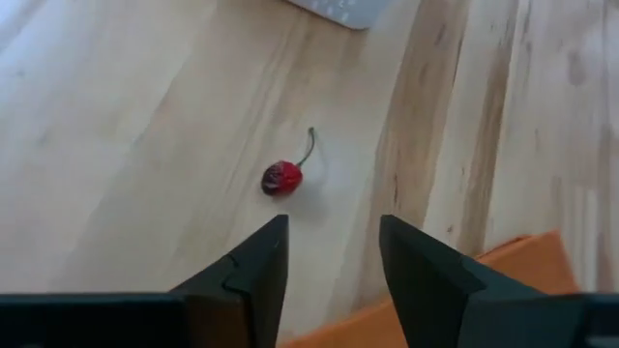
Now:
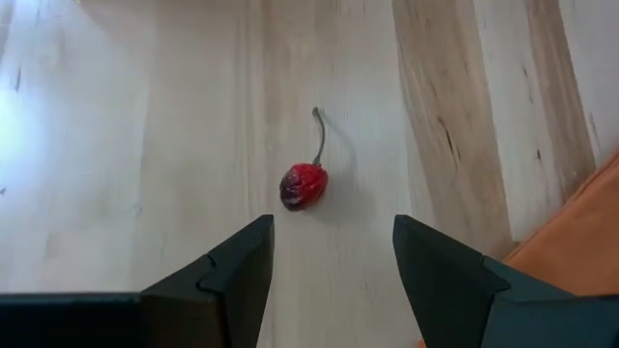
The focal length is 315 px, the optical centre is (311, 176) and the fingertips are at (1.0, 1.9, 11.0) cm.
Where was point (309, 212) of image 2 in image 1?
[278, 200]
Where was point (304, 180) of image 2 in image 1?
[286, 173]
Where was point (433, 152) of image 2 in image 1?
[382, 197]
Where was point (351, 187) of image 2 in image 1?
[316, 195]
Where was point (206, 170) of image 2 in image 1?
[209, 135]
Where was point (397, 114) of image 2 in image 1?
[368, 158]
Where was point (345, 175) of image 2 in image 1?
[315, 184]
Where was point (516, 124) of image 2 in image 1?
[444, 203]
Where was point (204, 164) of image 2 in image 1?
[209, 130]
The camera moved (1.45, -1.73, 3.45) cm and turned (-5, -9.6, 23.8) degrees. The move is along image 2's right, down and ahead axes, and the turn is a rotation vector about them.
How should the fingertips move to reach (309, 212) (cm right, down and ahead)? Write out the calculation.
In image 1: (278, 200)
Lens distortion: small
Corrected for the turn = (278, 200) rotated by (5, 9.6, -23.8) degrees = (336, 174)
Disparity in y = 174 - 212 = -38 px
Pixels from centre = 174 - 176 = -2 px
Depth = (focal length × move down - pixels from centre × move ahead) / disparity = (315 × (-1.73) - (-2) × 3.45) / (-38) = (-544.95 - (-6.9)) / (-38) = -538.05 / (-38) = 14.2 cm
Right of the camera = (x - centre x) × depth / focal length = (309 - 311) × 14.2 / 315 = -0.1 cm
Down from the camera = (y - centre y) × depth / focal length = (212 - 176) × 14.2 / 315 = 1.6 cm
From the fingertips = (right, down, depth) - fingertips = (-0.1, 1.6, 14.2) - (1.0, 1.9, 11.0) = (-1.1, -0.3, 3.2) cm
Between the fingers? no
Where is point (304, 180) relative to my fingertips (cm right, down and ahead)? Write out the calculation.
In image 1: (286, 173)
Lens distortion: small
Corrected for the turn = (286, 173) rotated by (5, 9.6, -23.8) degrees = (333, 146)
Disparity in y = 146 - 180 = -34 px
Pixels from centre = 146 - 176 = -30 px
Depth = (focal length × move down - pixels from centre × move ahead) / disparity = (315 × (-1.73) - (-30) × 3.45) / (-34) = (-544.95 - (-103.5)) / (-34) = -441.45 / (-34) = 13.0 cm
Right of the camera = (x - centre x) × depth / focal length = (304 - 311) × 13.0 / 315 = -0.3 cm
Down from the camera = (y - centre y) × depth / focal length = (180 - 176) × 13.0 / 315 = 0.2 cm
From the fingertips = (right, down, depth) - fingertips = (-0.3, 0.2, 13.0) - (1.0, 1.9, 11.0) = (-1.3, -1.7, 2.0) cm
Between the fingers? no
